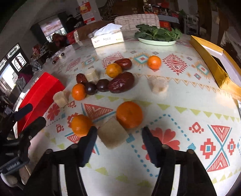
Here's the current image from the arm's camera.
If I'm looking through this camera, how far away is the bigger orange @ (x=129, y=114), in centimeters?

Roughly 11.2 cm from the viewpoint.

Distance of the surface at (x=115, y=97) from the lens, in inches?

Looks like 6.8 in.

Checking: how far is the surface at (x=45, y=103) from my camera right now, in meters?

Looks like 0.198 m.

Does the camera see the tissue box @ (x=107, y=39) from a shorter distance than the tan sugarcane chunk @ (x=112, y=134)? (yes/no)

no

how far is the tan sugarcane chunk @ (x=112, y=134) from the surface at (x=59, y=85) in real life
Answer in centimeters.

About 21.2 cm, straight-line.

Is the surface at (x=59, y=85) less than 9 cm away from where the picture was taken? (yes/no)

no

